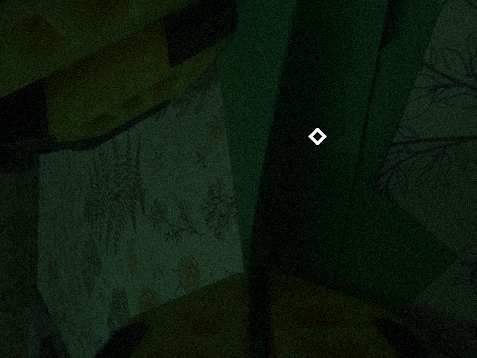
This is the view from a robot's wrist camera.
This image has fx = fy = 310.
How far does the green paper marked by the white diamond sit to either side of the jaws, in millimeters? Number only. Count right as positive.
+16
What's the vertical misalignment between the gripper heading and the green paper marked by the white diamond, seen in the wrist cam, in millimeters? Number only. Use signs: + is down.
-43
